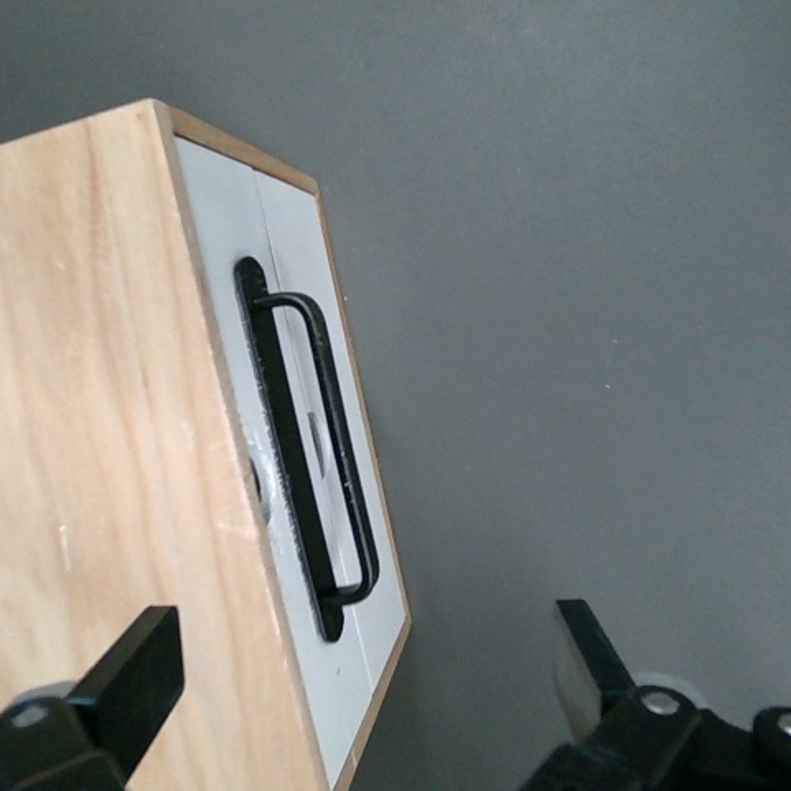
[request] What is the real-world size of the black handle at (330, 597) at its longest? Give it in millimetres. Digits only.
[reply] 166
[request] Grasp planning: width of the black handle at (330, 597)? Give it in millimetres. Digits only.
[reply] 37
